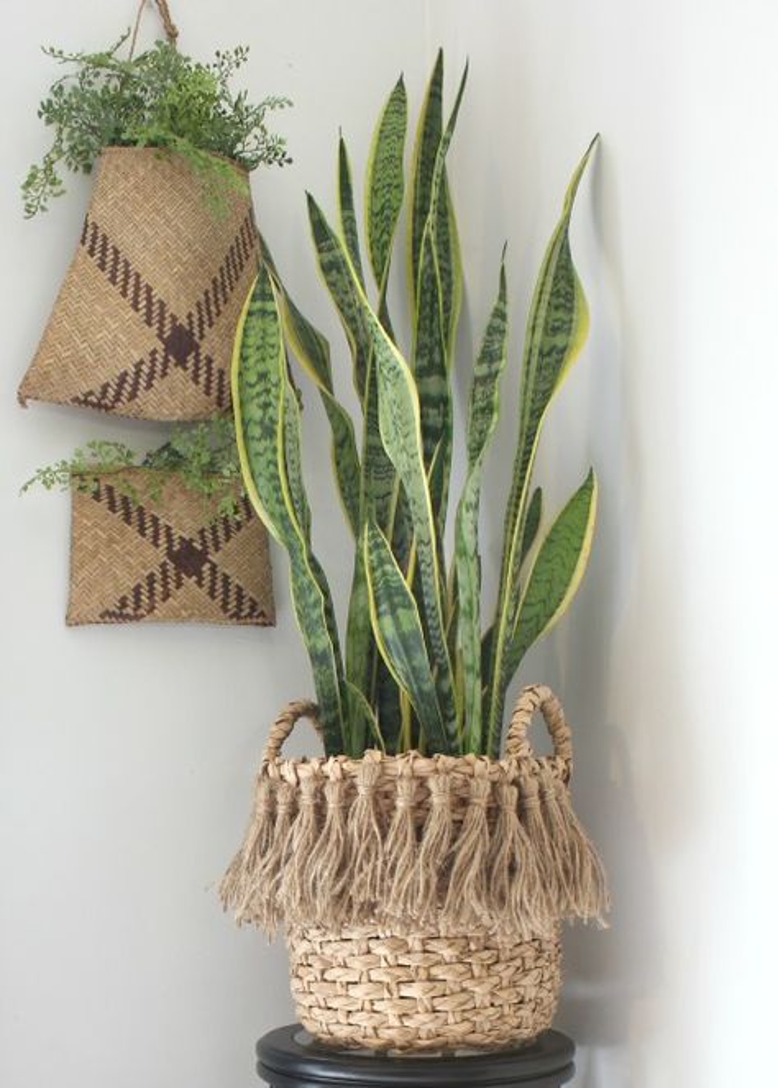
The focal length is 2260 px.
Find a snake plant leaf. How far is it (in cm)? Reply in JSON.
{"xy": [537, 396], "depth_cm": 222.9}
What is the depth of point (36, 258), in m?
2.417
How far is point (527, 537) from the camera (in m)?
2.292
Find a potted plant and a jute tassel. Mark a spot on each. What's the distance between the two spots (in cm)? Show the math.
Potted plant: pixel (419, 662), depth ≈ 210.6 cm
Jute tassel: pixel (471, 857), depth ≈ 200.0 cm
Offset in the image plane ≈ 17.3 cm
Depth offset = 210.6 - 200.0 = 10.6 cm
Distance = √(offset in the image plane² + depth offset²) = √(17.3² + 10.6²) = 20.3 cm
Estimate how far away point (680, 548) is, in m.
2.088
